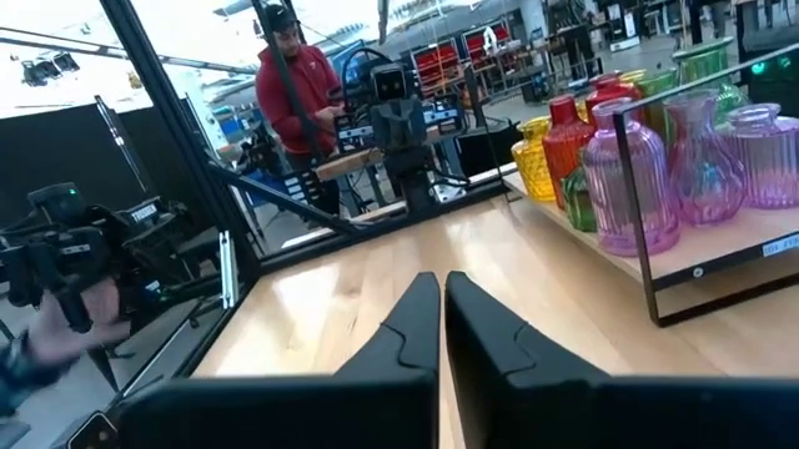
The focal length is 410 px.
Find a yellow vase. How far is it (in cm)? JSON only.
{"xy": [528, 149], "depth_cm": 52.3}
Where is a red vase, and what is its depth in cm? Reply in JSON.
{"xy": [567, 137], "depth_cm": 44.9}
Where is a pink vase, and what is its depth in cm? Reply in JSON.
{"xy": [647, 151], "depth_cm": 31.2}
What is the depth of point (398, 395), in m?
0.036
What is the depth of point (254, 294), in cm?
69.4
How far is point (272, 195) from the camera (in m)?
0.754
